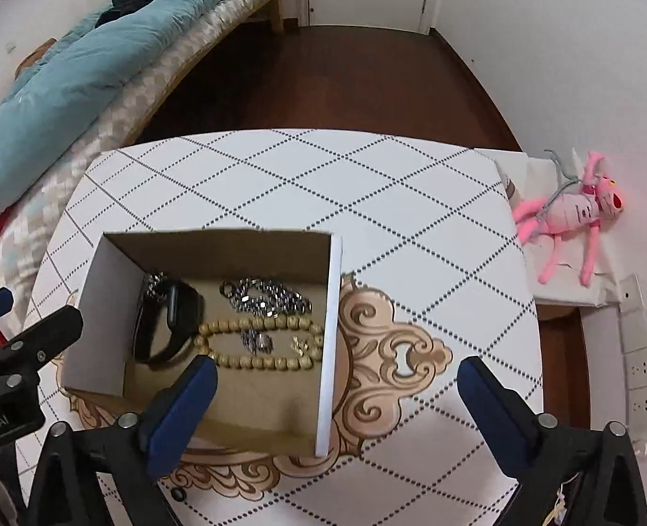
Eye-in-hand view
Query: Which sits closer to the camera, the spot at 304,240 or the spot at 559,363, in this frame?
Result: I'd say the spot at 304,240.
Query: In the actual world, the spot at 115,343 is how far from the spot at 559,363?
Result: About 91.3 centimeters, straight-line.
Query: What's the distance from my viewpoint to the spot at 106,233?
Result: It's about 16.6 centimeters away.
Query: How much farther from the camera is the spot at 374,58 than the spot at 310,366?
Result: It's 104.6 centimeters deeper.
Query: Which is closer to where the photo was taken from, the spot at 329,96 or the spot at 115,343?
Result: The spot at 115,343.
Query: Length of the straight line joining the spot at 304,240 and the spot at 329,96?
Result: It comes to 110.2 centimeters.
